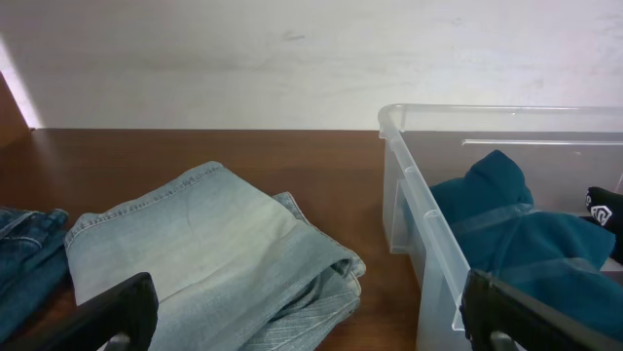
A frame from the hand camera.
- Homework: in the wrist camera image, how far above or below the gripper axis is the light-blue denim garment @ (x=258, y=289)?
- down: 11.5 cm
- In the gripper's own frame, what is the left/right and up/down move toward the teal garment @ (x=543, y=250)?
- right: 17.2 cm and down: 7.9 cm
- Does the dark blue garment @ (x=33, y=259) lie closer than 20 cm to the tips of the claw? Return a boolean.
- false
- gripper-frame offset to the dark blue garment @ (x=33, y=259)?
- left: 24.8 cm, down: 11.7 cm and forward: 14.6 cm
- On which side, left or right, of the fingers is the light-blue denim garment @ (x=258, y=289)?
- left
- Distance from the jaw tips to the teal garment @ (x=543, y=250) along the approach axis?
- 11.5 cm
